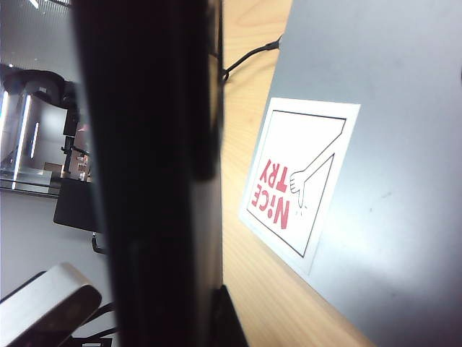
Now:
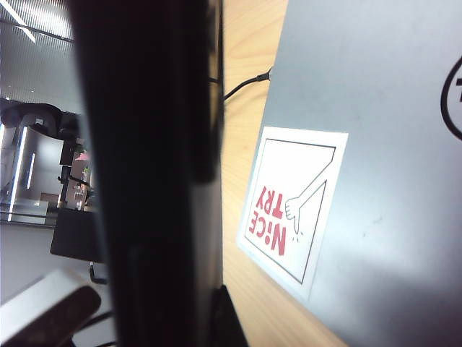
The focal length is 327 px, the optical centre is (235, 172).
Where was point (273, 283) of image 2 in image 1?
[273, 256]
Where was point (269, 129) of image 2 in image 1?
[277, 100]
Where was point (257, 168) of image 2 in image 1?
[262, 140]
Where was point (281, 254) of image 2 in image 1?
[283, 227]
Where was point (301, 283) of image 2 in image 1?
[302, 256]
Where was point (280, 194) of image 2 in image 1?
[285, 167]
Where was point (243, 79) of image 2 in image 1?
[251, 48]
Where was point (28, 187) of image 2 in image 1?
[32, 156]
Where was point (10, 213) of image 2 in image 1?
[14, 181]
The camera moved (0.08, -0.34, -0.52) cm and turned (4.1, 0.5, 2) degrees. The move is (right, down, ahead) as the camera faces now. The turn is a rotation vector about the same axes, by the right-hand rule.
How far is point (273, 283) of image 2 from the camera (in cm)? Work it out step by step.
In image 1: (273, 256)
Lens distortion: small
Without the rotation = (273, 256) rotated by (-4.1, -0.5, -2) degrees = (274, 280)
Shift in y = 280 - 283 = -3 px, too small to triangulate
Depth by eye ≈ 24.2 cm
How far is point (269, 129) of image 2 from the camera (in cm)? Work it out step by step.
In image 1: (277, 100)
Lens distortion: small
Without the rotation = (277, 100) rotated by (-4.1, -0.5, -2) degrees = (271, 123)
Shift in y = 123 - 129 = -6 px, too small to triangulate
Depth by eye ≈ 24.1 cm
